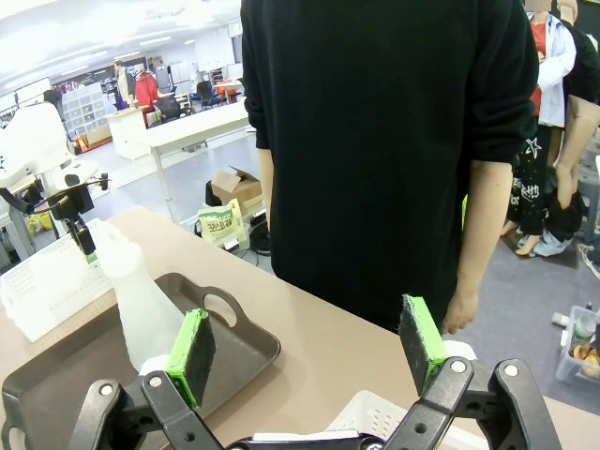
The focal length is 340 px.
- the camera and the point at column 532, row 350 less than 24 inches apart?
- No
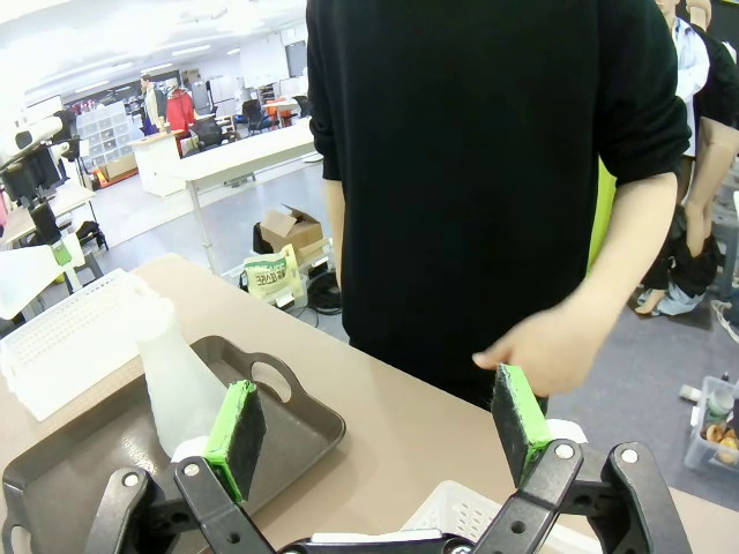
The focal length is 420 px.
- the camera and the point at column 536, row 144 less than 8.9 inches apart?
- No
